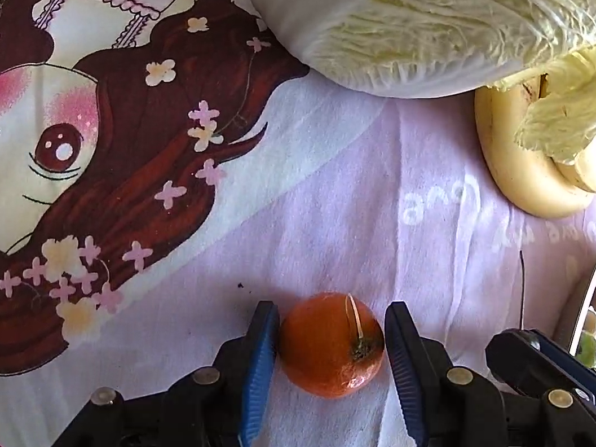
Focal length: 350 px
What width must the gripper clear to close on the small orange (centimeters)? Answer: 3.7
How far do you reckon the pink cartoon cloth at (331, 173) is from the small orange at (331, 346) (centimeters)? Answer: 7.0
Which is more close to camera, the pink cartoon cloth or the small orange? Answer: small orange
